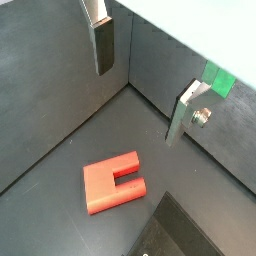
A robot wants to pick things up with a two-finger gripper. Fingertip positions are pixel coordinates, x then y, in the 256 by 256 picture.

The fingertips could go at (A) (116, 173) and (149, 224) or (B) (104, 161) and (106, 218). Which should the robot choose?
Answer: B

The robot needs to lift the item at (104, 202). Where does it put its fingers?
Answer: [[102, 159], [124, 213]]

